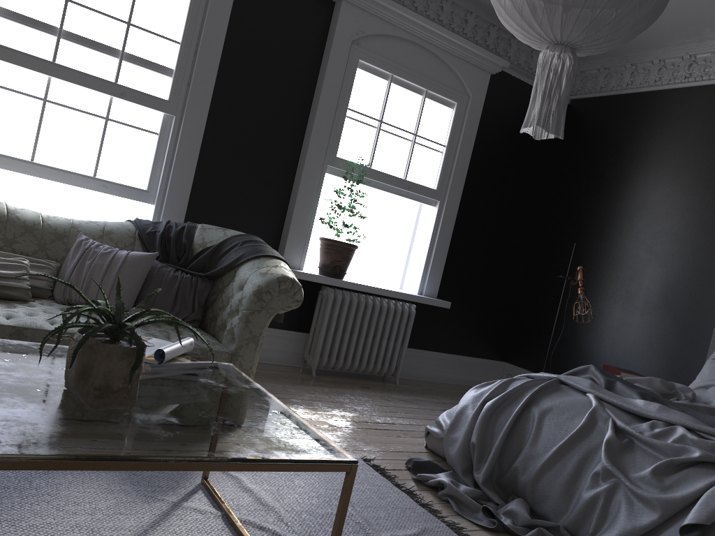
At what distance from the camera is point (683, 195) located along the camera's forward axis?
19.5ft

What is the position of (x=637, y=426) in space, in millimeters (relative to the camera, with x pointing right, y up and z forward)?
(1479, -769, 3265)

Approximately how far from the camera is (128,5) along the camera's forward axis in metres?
4.59

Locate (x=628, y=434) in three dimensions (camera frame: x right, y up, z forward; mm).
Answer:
(1384, -789, 3167)

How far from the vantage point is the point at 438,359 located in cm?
683

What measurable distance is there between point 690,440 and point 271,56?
426 cm

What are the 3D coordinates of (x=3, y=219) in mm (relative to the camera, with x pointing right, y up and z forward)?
(-2227, 383, 3891)

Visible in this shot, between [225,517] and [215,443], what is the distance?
0.94 m

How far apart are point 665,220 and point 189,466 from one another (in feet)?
18.8

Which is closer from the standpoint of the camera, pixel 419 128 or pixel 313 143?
pixel 313 143

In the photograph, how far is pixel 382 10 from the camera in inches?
219

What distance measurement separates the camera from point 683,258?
583 cm

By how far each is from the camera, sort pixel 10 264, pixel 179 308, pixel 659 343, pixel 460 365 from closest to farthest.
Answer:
pixel 10 264 < pixel 179 308 < pixel 659 343 < pixel 460 365

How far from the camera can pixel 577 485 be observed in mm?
3163

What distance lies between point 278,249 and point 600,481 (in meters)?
3.44

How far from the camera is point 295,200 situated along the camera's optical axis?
5.52m

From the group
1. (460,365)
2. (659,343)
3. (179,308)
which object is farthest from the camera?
(460,365)

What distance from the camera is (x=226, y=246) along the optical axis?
430 cm

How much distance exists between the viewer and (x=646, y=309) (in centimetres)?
604

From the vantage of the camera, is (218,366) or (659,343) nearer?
(218,366)

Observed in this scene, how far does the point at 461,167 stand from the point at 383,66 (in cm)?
134

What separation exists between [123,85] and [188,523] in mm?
3466

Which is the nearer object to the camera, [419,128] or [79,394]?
[79,394]
